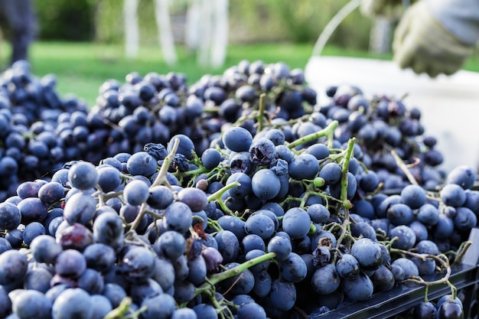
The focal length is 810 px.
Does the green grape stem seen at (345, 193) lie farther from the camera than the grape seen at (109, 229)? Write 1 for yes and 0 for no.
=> 1
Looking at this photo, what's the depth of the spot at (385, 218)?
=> Estimated at 50.4 cm.
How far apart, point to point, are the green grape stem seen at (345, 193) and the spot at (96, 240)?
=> I'd say 15.3 cm.
